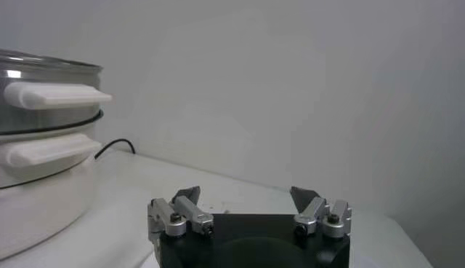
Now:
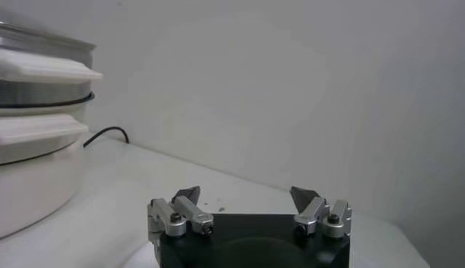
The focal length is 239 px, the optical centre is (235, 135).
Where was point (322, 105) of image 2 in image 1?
[316, 108]
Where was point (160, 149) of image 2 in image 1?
[164, 158]
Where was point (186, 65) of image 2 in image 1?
[185, 77]
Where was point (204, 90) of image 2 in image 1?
[204, 100]
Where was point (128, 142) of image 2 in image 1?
[134, 153]
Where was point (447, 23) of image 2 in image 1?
[428, 27]
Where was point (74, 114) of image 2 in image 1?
[86, 133]
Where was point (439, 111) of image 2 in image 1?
[427, 108]
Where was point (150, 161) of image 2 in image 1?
[155, 170]
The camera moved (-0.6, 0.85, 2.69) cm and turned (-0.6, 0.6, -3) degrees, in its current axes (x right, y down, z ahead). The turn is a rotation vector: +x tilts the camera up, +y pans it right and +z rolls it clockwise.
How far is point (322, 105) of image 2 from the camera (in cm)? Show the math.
Match in image 1: (316, 108)
Lens distortion: small
Corrected for the turn = (316, 108) rotated by (0.6, -0.6, 3) degrees = (315, 110)
Parallax in x = 315 - 322 = -7 px, too small to triangulate
Depth ≈ 48.1 cm
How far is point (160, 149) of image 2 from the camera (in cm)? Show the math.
Match in image 1: (164, 158)
Lens distortion: small
Corrected for the turn = (164, 158) rotated by (0.6, -0.6, 3) degrees = (160, 152)
Parallax in y = 152 - 149 = 3 px, too small to triangulate
Depth ≈ 59.3 cm
